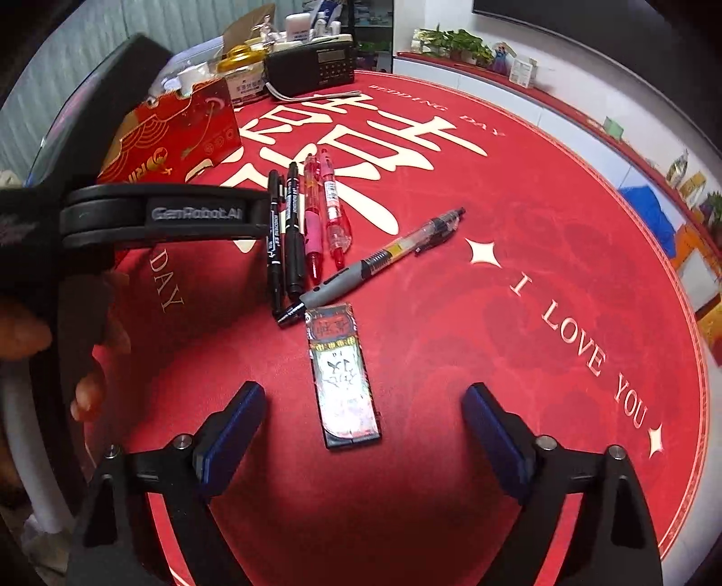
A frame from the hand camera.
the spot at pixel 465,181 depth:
20.8 cm.
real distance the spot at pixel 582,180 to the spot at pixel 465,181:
18.7 cm.
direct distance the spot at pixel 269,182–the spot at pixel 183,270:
9.5 cm.
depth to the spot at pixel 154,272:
16.4 cm.
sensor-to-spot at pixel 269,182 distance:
19.6 cm.
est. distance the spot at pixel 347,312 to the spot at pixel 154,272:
15.5 cm.
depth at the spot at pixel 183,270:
16.4 cm.
